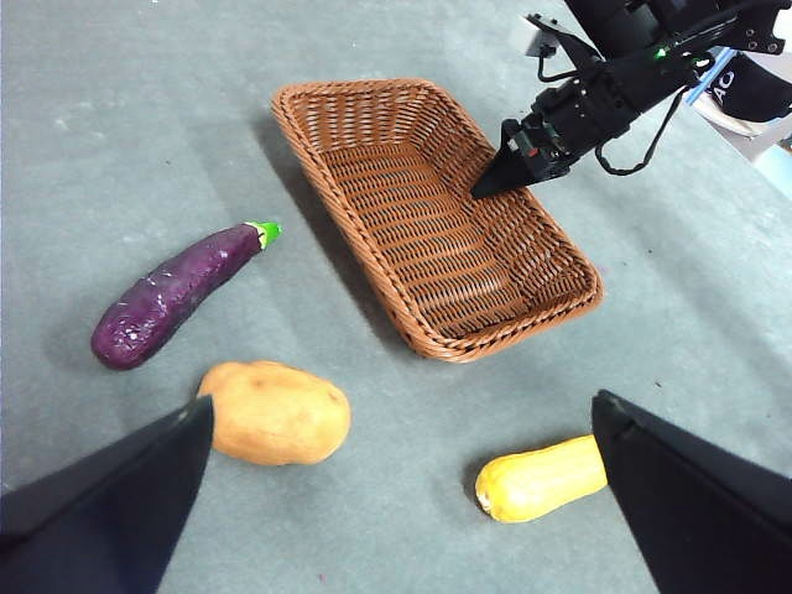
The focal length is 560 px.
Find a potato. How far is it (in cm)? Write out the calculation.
Pixel: (279, 415)
Edges: (274, 363), (274, 464)
Apparent size = 464 - 363 = 101 px
Real size: about 5.9 cm
Distance = focal length * real size / apparent size = 560 * 5.9 / 101 = 32.7 cm
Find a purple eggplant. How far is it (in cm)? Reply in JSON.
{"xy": [136, 327], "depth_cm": 34.5}
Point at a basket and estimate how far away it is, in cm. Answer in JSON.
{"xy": [472, 275], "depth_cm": 50.7}
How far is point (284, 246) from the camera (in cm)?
46.6
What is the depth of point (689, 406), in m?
0.51
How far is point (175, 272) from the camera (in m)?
0.37
